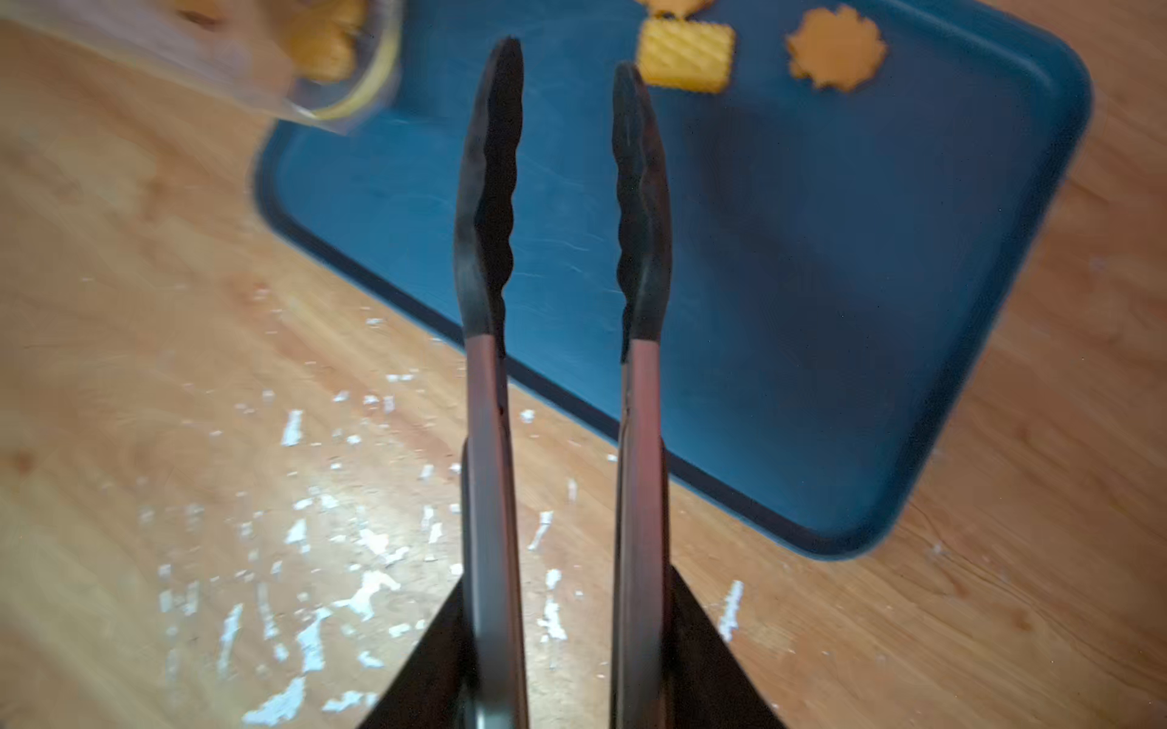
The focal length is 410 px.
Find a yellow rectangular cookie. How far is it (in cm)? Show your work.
Pixel: (682, 51)
Opposite edges: (637, 50), (732, 60)
Size in pixels = sqrt((732 - 637)^2 + (60 - 50)^2) = 96 px
Physical size: about 5.0 cm
Distance = focal length * physical size / size in pixels = 410 * 5.0 / 96 = 21.4 cm
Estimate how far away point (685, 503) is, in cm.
21.3
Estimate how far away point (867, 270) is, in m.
0.21
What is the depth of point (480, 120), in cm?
9.4
